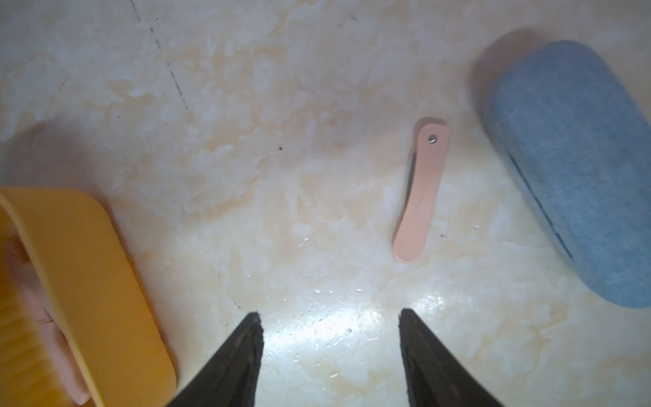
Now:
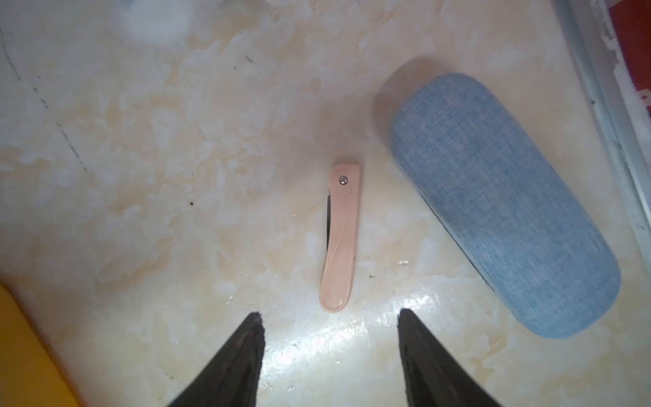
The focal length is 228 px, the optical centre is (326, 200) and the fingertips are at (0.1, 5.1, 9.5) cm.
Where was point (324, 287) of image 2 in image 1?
[399, 238]
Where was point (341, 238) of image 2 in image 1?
[423, 194]
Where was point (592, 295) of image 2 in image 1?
out of view
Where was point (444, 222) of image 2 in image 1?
[535, 184]
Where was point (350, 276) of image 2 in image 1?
[426, 230]
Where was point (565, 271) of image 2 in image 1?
out of view
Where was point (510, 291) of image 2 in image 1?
[596, 254]
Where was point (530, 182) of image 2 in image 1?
[635, 149]
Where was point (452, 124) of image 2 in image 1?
[562, 88]
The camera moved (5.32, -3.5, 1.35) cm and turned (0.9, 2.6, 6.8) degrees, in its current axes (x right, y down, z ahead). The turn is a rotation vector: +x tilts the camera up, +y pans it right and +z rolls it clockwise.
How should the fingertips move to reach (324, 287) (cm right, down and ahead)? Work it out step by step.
Match in image 1: (399, 238)
Lens distortion: small
With the camera's turn undone = (399, 238) rotated by (-0.9, -2.6, -6.8) degrees = (392, 233)
Parallax in x = 392 - 324 = 68 px
Pixels from centre = 392 - 326 = 66 px
Depth = (focal length · move right - pixels from centre · move ahead) / parallax = (228 · 5.32 - 66 · 1.35) / 68 = (1212.96 - 89.1) / 68 = 1123.86 / 68 = 16.5 cm
Right of the camera ≈ -0.1 cm
Down from the camera ≈ 5.8 cm
Offset = (right, down, depth) - fingertips = (-0.1, 5.8, 16.5) - (0.1, 5.1, 9.5) = (-0.2, 0.7, 7.0) cm
If I closed now, would that point be between the fingertips? no
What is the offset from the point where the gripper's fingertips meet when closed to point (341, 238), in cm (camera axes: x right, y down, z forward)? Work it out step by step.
Match in image 1: (423, 194)
Lens distortion: small
With the camera's turn undone = (423, 194) rotated by (-0.9, -2.6, -6.8) degrees = (410, 187)
Parallax in x = 410 - 341 = 69 px
Pixels from centre = 410 - 326 = 84 px
Depth = (focal length · move right - pixels from centre · move ahead) / parallax = (228 · 5.32 - 84 · 1.35) / 69 = (1212.96 - 113.4) / 69 = 1099.56 / 69 = 15.9 cm
Right of the camera ≈ 1.1 cm
Down from the camera ≈ 2.5 cm
Offset = (right, down, depth) - fingertips = (1.1, 2.5, 15.9) - (0.1, 5.1, 9.5) = (1.0, -2.6, 6.4) cm
If I closed now, would that point be between the fingertips? no
